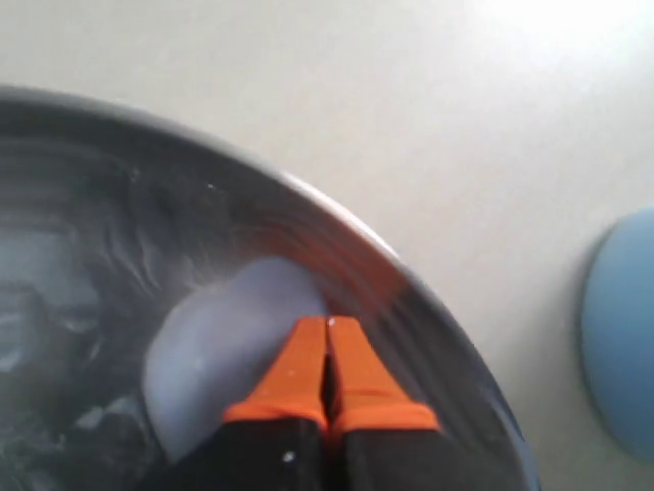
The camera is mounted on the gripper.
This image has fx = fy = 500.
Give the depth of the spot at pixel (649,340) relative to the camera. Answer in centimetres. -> About 13.7 cm.
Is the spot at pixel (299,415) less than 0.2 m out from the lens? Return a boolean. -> True
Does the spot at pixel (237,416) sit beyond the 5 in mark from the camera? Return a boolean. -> False
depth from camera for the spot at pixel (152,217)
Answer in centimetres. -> About 11.7 cm.
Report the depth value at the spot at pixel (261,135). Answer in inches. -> About 5.1 in.
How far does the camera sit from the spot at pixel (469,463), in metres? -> About 0.066 m.
